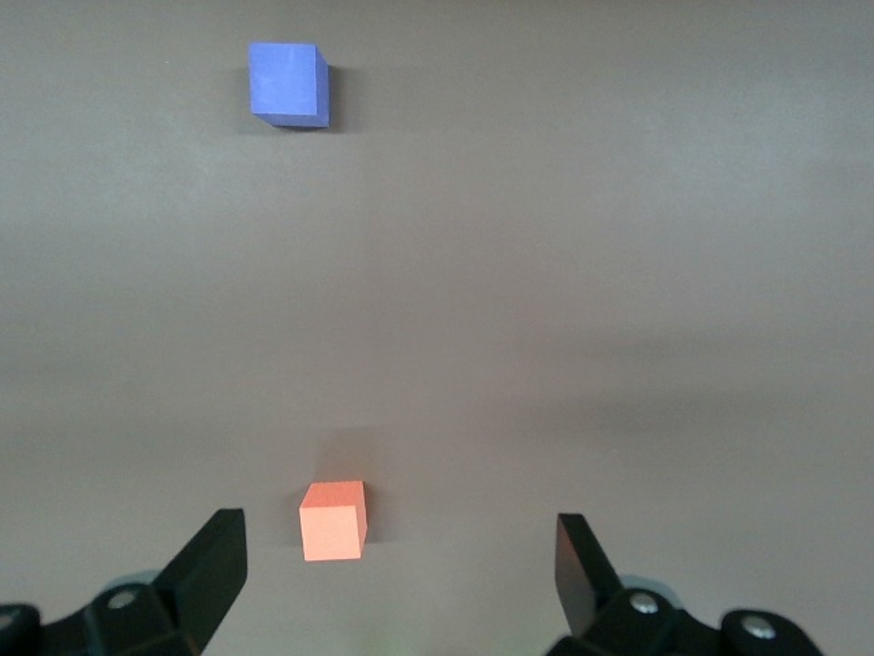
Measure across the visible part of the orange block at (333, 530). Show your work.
Real size ≈ 8.1 cm
Endpoints: (331, 483), (335, 560)
Size in the image = √((335 − 331)² + (560 − 483)²) = 77 px
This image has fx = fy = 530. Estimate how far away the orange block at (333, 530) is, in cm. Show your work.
Depth = focal length × real size ÷ size in the image = 530 × 8.1 ÷ 77 = 55.8 cm
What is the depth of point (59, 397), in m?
0.584
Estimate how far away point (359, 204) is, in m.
0.554
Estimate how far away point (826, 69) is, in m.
0.539
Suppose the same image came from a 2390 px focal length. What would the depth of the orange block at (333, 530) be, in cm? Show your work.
Depth = focal length × real size ÷ size in the image = 2390 × 8.1 ÷ 77 = 251.4 cm
